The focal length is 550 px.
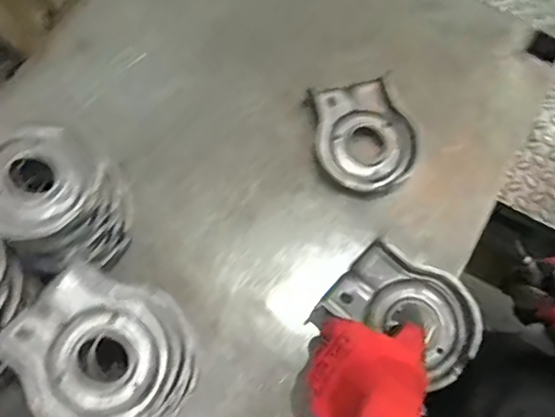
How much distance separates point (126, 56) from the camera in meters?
0.594

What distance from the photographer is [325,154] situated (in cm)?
55.2

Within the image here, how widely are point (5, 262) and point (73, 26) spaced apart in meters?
0.292

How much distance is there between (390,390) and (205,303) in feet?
0.714

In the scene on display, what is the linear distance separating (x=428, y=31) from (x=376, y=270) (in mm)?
279

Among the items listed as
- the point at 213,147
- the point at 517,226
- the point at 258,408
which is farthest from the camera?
the point at 517,226

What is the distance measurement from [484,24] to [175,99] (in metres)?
0.351

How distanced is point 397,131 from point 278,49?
16.1 cm

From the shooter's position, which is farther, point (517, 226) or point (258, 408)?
point (517, 226)

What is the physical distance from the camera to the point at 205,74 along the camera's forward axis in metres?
0.602

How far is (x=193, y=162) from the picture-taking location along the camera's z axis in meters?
0.557

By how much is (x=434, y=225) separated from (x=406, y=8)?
237 mm

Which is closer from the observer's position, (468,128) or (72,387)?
(72,387)

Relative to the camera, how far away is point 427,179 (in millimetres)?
563

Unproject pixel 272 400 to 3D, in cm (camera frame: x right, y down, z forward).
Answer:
(-0.4, 17.3, 49.7)

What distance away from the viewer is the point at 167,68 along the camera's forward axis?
0.599 metres

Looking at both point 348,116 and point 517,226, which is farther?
point 517,226

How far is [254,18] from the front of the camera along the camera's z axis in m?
0.606

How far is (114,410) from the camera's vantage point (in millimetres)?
384

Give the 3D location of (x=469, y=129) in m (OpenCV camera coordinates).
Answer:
(0.204, -0.084, 0.584)

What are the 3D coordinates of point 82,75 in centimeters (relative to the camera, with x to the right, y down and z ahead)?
(-20.6, -14.0, 57.9)

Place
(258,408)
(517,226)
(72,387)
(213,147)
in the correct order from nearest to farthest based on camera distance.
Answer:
(72,387), (258,408), (213,147), (517,226)

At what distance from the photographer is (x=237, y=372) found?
1.646 feet
